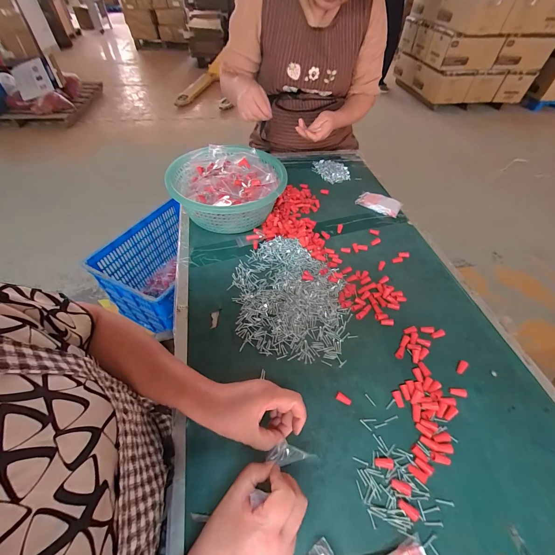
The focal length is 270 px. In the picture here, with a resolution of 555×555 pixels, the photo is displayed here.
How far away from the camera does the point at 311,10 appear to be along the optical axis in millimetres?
815

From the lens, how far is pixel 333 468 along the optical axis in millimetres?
355

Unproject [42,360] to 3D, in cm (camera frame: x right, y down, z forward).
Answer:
(-19.1, 6.8, 21.8)

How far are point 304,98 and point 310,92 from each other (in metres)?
0.028

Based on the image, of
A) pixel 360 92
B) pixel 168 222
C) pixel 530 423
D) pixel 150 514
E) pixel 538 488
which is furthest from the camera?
pixel 168 222

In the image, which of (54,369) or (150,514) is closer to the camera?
(54,369)

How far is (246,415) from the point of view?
0.996 feet

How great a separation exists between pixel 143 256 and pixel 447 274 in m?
1.434

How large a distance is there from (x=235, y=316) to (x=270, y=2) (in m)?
0.908

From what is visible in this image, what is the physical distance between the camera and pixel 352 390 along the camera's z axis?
42.1cm

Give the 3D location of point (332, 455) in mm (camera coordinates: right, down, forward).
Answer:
(75, 243, 365)

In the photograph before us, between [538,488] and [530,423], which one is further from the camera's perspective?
[530,423]

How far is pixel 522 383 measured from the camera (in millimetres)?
441

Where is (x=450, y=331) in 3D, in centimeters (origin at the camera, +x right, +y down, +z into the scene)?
(32.0, 9.9, 49.4)

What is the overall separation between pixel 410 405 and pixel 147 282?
4.815 feet

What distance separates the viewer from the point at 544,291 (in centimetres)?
144.7

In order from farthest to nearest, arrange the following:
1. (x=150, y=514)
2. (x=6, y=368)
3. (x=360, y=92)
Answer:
(x=360, y=92) → (x=150, y=514) → (x=6, y=368)

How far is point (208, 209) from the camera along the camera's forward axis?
551mm

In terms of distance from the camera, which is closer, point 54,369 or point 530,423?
point 54,369

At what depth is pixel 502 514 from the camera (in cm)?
33.2

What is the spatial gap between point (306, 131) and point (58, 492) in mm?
890

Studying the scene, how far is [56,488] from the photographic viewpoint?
17.9 centimetres

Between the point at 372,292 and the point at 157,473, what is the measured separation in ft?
1.472
